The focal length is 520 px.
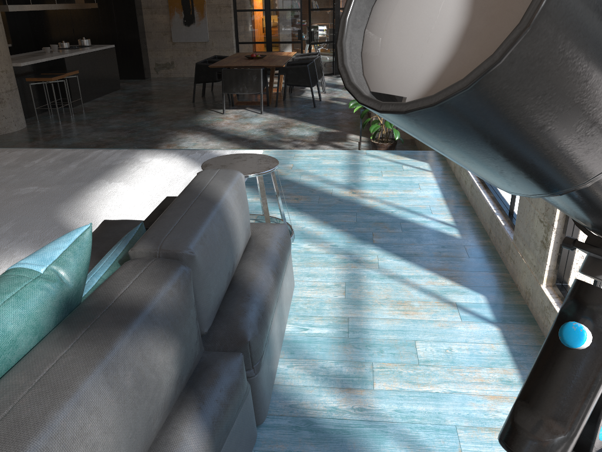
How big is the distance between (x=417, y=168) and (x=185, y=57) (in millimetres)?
10324

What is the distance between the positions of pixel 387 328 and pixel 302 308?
0.42 metres

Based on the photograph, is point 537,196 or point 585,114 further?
point 537,196

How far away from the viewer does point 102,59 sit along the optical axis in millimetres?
10882

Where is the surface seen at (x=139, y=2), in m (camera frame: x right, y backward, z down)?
(-3.93, -12.69, -5.43)

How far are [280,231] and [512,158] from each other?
85.3 inches

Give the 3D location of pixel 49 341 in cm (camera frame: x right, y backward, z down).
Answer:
(-55, -113, 25)

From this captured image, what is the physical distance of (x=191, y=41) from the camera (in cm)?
1302

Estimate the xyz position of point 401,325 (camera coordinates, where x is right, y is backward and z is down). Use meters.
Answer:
(0.45, -2.34, 0.45)

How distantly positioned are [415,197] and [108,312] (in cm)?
293

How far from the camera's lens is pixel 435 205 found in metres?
3.66

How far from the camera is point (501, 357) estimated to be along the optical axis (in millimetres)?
2119

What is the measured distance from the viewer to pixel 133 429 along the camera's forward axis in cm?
111

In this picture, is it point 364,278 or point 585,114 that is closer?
point 585,114

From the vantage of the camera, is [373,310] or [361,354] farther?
[373,310]

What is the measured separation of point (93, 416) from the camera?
1.00 m

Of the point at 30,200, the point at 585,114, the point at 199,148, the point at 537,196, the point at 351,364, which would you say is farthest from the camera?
the point at 199,148

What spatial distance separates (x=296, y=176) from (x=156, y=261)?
2.93m

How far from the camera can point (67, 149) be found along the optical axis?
17.1 ft

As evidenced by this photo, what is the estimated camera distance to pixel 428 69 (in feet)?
0.80

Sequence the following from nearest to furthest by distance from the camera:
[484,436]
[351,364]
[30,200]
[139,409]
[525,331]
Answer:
[139,409], [484,436], [351,364], [525,331], [30,200]

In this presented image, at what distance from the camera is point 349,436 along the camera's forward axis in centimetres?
175

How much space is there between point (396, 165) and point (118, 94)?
8390 millimetres
